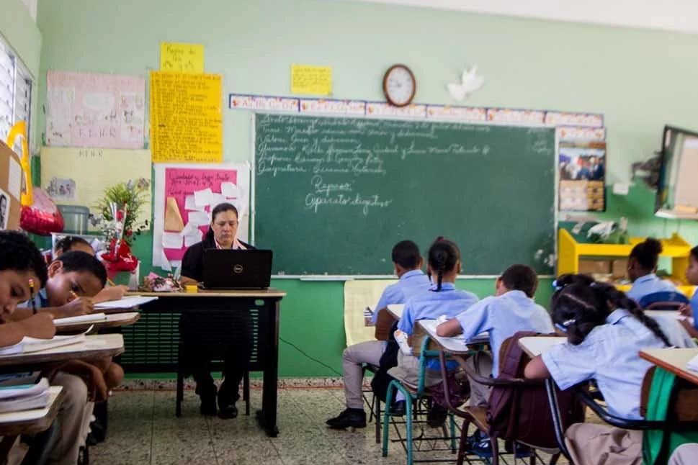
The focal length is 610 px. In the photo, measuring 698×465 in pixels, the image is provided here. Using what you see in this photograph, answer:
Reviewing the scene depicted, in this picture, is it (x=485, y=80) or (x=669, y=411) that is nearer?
(x=669, y=411)

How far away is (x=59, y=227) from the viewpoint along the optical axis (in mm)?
3633

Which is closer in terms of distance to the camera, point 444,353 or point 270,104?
point 444,353

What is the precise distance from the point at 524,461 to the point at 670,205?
280 cm

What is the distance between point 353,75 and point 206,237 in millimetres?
1711

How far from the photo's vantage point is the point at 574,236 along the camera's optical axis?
198 inches

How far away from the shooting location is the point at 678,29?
5.31m

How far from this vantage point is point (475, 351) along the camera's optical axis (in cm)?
245

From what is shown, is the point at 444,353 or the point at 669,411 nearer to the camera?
the point at 669,411

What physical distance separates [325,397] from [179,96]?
7.90 feet

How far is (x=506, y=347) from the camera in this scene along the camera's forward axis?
2.23m

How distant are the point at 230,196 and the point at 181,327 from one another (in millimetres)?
1331

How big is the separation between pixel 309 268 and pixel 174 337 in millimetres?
1282

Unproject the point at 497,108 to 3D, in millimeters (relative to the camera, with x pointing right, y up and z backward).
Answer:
(1190, 998, -4918)

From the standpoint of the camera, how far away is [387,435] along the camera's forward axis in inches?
118

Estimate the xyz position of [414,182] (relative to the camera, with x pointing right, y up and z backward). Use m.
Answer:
(0.51, 0.39, -4.77)

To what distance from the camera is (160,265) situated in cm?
434

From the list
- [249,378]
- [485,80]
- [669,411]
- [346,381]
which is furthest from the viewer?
[485,80]

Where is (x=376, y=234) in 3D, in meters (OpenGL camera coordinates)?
(0.21, -0.01, -4.68)

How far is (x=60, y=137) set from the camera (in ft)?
13.7

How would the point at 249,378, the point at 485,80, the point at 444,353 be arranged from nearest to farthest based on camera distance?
the point at 444,353, the point at 249,378, the point at 485,80

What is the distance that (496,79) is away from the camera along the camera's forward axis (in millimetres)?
4928

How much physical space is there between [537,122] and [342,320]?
2252 millimetres
